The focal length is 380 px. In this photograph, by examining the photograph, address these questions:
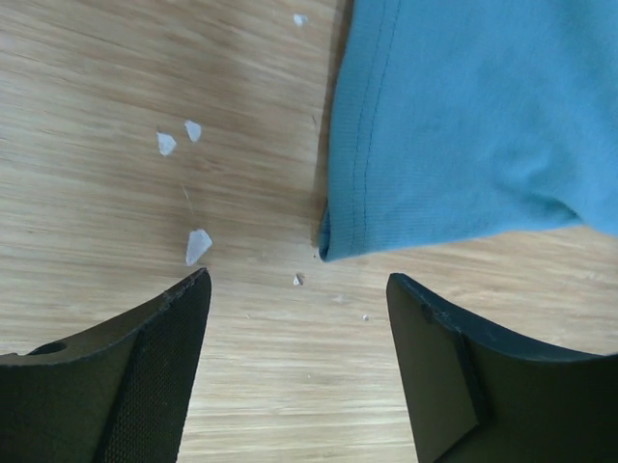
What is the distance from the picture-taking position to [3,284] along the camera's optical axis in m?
0.135

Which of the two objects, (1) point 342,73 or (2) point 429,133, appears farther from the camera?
(2) point 429,133

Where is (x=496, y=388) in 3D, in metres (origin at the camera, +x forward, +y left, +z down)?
(0.067, -0.033, 0.028)

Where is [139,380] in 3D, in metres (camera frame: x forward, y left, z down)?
(0.084, 0.038, 0.033)

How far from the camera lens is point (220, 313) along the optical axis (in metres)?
0.167

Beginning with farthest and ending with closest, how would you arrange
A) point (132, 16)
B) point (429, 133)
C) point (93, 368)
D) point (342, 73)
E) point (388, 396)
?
point (388, 396) > point (429, 133) > point (342, 73) > point (132, 16) > point (93, 368)

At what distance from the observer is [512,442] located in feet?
0.218

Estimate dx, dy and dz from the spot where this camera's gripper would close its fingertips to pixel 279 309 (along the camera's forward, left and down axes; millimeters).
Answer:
(25, 11, 16)

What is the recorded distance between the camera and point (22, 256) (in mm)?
133

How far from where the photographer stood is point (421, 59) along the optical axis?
14.2 cm

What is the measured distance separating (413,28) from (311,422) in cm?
20.1

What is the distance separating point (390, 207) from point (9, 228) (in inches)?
5.63

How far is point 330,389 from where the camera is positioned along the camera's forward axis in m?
0.207

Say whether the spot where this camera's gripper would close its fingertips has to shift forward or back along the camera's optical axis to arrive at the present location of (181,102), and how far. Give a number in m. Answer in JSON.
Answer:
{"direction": "back", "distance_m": 0.023}

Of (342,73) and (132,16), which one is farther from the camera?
(342,73)

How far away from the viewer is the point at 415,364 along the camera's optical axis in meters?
0.115

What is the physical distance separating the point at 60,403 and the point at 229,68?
107mm

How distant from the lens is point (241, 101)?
13.2 cm

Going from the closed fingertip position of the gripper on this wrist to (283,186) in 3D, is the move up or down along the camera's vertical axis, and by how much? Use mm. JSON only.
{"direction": "up", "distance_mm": 37}

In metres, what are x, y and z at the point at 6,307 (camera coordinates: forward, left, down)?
(0.139, 0.113, 0.027)

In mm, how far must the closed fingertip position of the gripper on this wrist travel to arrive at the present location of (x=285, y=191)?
36

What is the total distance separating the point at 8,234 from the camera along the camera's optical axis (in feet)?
0.422

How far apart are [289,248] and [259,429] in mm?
111

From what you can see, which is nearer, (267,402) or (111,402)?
(111,402)

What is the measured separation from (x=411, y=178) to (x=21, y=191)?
14.5 centimetres

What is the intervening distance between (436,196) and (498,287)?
7.9 centimetres

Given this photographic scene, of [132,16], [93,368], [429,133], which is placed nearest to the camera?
[93,368]
